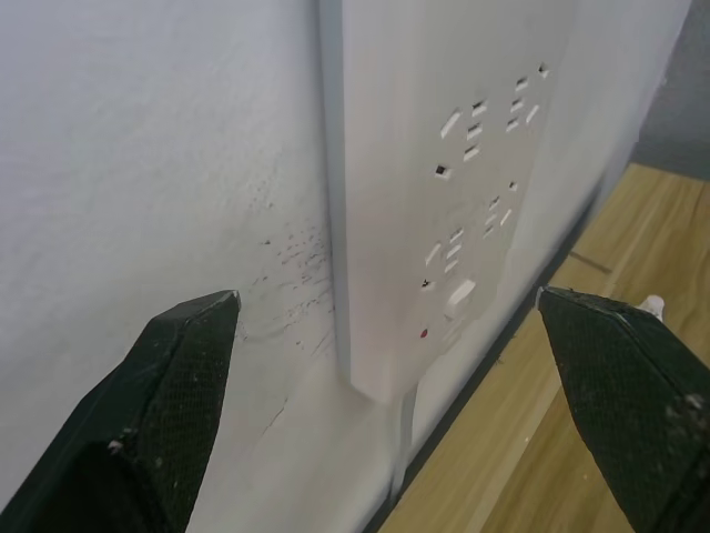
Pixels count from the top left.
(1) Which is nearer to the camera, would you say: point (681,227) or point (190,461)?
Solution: point (190,461)
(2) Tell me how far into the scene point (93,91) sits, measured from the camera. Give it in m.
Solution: 0.079
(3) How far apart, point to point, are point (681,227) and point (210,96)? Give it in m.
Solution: 0.558
